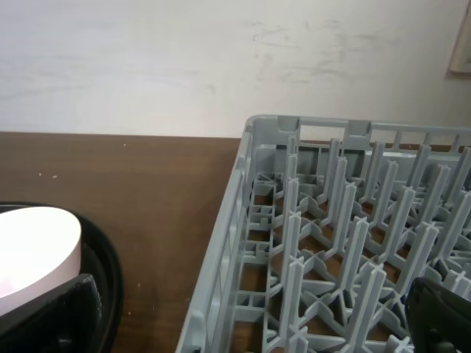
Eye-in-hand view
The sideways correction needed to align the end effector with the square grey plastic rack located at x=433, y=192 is 22.3 centimetres to the right.
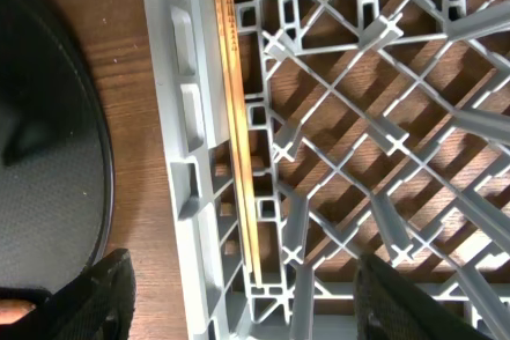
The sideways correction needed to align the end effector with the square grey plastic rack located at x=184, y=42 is 3.0 centimetres to the left.
